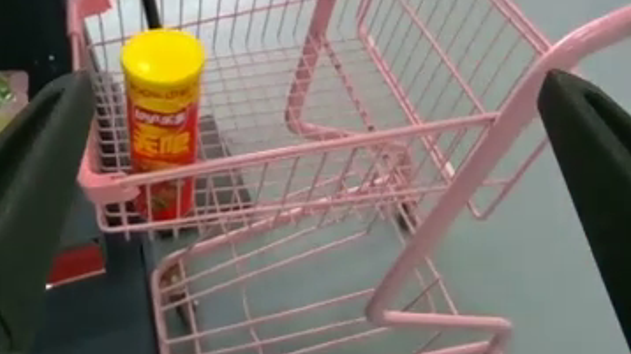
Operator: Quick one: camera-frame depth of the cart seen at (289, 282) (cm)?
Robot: 119.5
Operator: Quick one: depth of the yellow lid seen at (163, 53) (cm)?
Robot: 48.7
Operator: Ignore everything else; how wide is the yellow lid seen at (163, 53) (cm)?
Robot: 6.9
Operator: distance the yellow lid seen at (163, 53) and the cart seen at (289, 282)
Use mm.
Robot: 825
